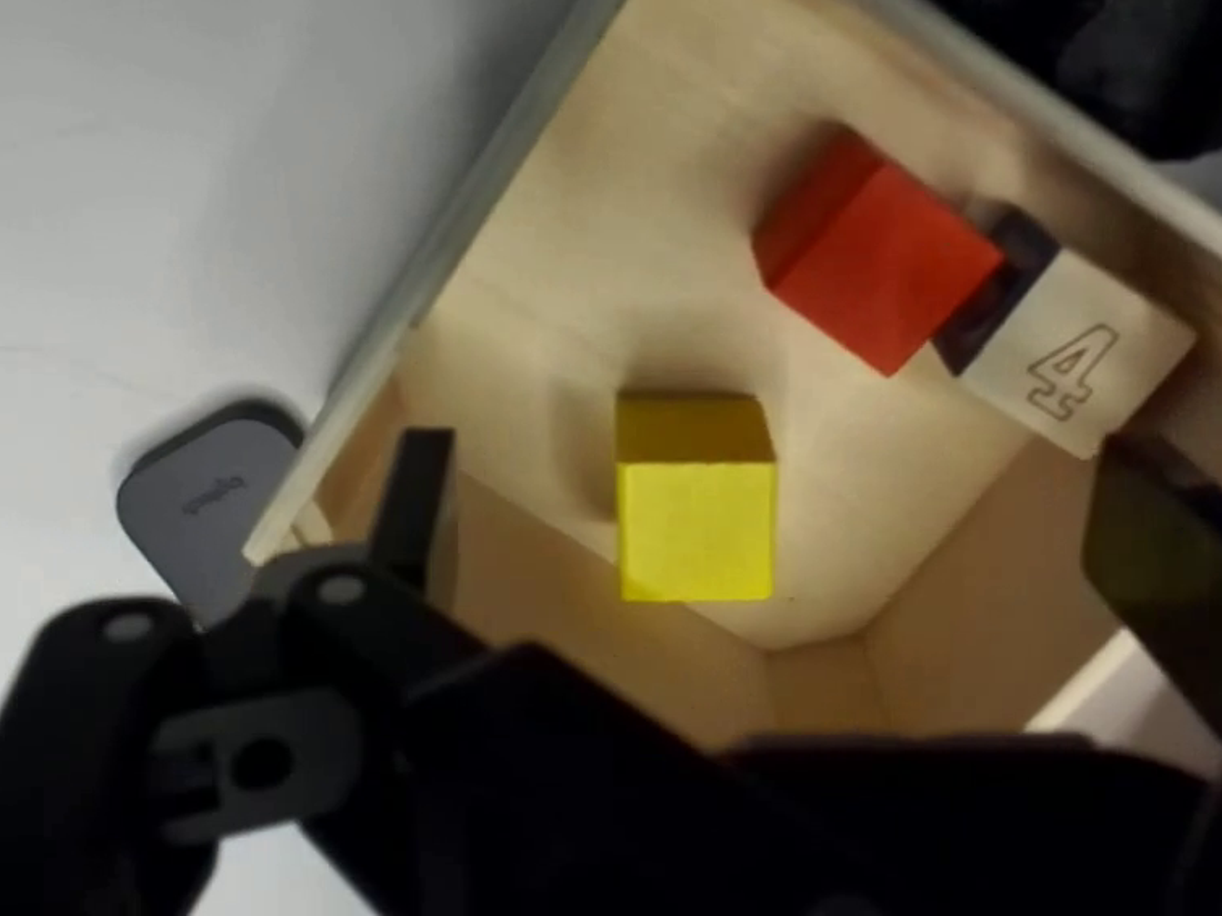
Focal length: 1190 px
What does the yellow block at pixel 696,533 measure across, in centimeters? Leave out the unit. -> 3.0
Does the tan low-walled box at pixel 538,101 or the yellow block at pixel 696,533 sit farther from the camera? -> yellow block
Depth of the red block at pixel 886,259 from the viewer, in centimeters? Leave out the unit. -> 20.5
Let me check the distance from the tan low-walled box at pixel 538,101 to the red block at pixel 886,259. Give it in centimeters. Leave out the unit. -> 6.7
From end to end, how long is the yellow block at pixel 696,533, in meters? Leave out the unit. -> 0.043
